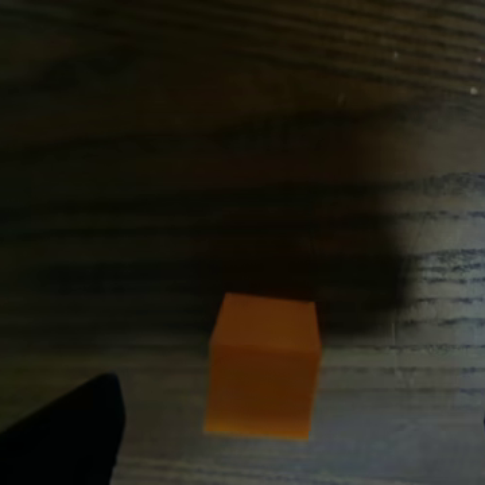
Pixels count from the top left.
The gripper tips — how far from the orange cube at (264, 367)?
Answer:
1.1 cm
